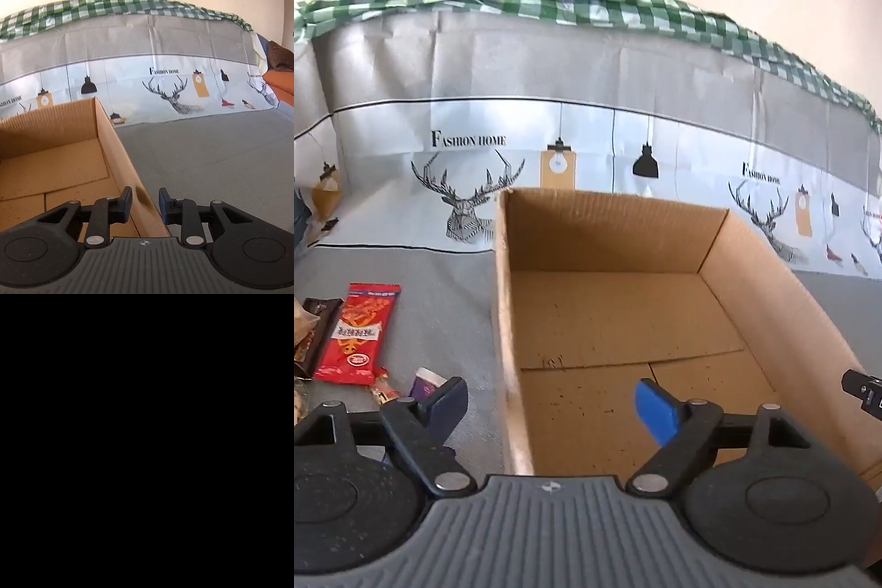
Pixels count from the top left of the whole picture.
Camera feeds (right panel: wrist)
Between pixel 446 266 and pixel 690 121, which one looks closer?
pixel 446 266

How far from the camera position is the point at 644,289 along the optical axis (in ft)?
1.320

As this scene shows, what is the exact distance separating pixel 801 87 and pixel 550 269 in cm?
80.8

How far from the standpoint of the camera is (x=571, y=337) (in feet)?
1.064

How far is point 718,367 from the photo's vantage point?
33.4cm

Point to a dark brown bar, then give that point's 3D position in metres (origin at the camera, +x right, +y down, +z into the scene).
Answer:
[320,324], at (-0.277, 0.030, 0.268)

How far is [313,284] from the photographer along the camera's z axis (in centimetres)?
31.2

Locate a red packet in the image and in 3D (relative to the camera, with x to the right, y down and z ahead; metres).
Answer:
(355, 334), at (-0.231, 0.040, 0.277)

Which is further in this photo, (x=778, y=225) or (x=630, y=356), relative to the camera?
(x=778, y=225)

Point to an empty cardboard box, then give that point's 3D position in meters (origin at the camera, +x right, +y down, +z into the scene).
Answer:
[789, 316], at (0.213, 0.022, 0.308)

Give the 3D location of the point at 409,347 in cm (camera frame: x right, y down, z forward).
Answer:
(-17.5, 5.3, 29.6)

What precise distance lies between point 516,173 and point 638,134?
0.236m

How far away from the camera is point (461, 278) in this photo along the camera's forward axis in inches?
15.09

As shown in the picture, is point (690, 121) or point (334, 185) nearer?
point (334, 185)

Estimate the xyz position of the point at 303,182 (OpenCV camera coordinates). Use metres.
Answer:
(-0.403, -0.167, 0.335)

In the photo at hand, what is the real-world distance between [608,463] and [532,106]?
52.8cm

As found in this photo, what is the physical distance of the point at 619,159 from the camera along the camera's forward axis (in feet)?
1.896

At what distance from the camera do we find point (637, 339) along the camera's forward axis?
340 mm

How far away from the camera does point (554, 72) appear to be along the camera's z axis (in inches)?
18.92

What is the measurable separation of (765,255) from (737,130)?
16.96 inches
